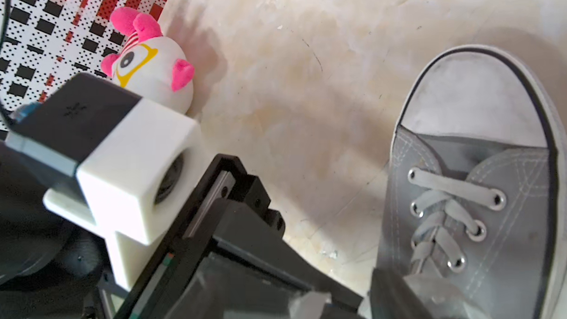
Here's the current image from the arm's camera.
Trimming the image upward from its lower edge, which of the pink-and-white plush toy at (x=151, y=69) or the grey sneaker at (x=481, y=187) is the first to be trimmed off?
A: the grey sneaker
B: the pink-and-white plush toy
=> A
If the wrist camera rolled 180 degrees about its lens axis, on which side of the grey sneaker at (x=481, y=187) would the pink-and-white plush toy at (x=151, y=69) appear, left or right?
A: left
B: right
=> B
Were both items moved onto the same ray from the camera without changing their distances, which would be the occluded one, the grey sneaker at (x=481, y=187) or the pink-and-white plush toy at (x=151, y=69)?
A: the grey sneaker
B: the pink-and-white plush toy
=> B
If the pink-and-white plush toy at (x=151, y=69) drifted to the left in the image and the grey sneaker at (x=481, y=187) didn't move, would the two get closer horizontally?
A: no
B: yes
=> A
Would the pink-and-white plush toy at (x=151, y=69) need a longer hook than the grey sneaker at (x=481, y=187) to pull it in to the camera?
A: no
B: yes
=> B
